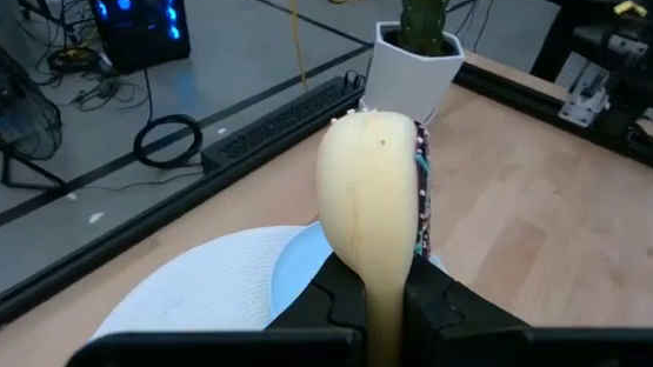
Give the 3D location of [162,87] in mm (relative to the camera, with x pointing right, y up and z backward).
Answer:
(-927, 544, -2156)

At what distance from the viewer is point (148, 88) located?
6.951 feet

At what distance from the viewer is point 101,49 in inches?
92.22

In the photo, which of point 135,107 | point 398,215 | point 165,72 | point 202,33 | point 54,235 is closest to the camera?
point 398,215

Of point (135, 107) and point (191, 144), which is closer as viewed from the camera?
point (191, 144)

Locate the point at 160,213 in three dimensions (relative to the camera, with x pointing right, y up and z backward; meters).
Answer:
(-0.189, -0.034, -0.436)

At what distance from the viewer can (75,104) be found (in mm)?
1970

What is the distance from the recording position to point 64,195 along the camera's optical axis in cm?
151.5

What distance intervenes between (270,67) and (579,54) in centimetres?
184.5

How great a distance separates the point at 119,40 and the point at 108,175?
98.0cm

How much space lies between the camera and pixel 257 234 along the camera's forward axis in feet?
1.46

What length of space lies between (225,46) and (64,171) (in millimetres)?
1391

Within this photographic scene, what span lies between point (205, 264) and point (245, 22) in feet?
9.44

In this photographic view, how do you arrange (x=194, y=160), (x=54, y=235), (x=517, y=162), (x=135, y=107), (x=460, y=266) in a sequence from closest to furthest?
1. (x=460, y=266)
2. (x=517, y=162)
3. (x=54, y=235)
4. (x=194, y=160)
5. (x=135, y=107)

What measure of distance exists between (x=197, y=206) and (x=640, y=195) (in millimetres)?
637

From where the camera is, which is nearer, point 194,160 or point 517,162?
point 517,162

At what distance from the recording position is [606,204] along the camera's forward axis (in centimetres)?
54.0

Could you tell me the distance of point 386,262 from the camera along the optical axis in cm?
8.2

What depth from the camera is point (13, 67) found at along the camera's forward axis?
1656mm

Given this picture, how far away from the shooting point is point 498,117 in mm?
688

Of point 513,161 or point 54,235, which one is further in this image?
point 54,235

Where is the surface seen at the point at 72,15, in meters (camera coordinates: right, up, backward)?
(-1.689, 1.114, -2.512)

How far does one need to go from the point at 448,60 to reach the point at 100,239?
481 mm
